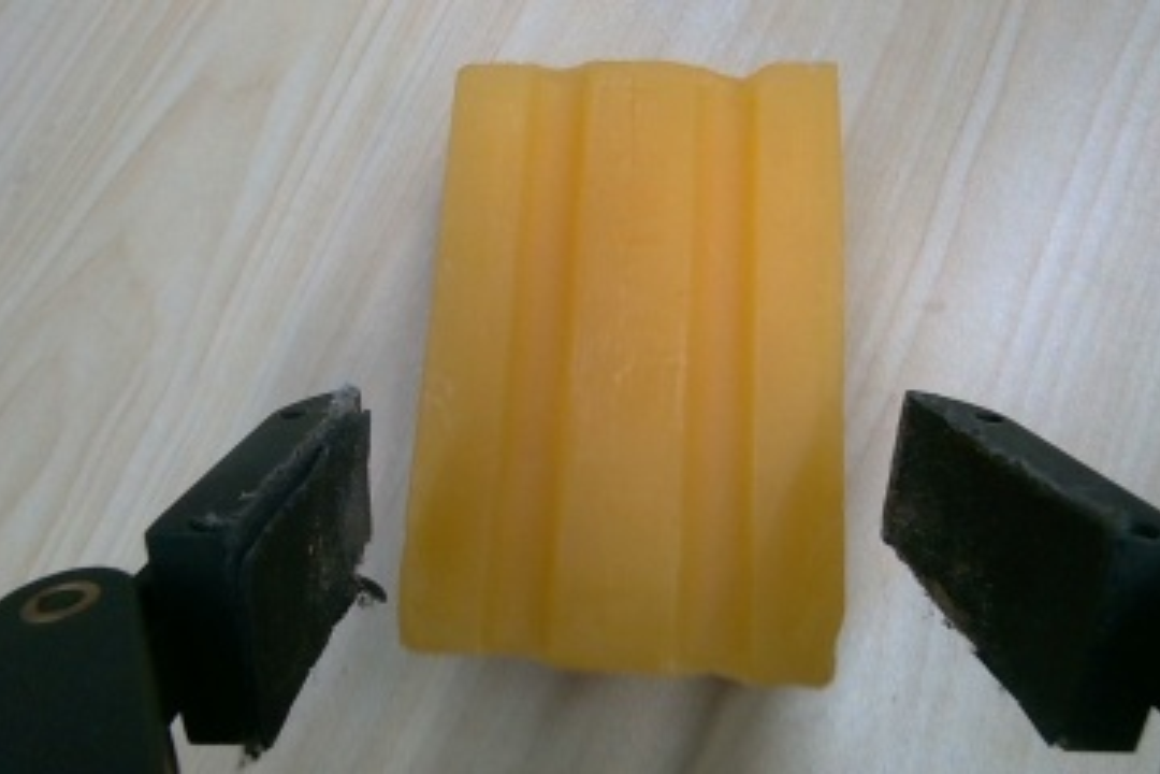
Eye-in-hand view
(1) The yellow waxy block at (633, 369), length end to end? Round it. Don't use digits.
Solution: ten centimetres
(2) Is the breadth of the yellow waxy block at (633, 369) smaller than 10 centimetres? True or false?
Solution: true
(3) Compute the depth of the yellow waxy block at (633, 369) in camera coordinates. Round it. Don't use digits.
Solution: twelve centimetres
